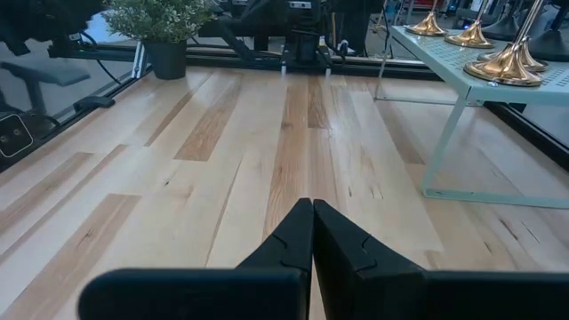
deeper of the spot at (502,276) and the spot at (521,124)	spot at (521,124)
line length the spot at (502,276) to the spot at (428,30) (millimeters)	512
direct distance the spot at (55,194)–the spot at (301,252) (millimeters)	351
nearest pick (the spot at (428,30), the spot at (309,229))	spot at (309,229)
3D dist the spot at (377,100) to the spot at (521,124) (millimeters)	243
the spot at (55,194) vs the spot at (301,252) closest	spot at (301,252)
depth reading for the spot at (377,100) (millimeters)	575
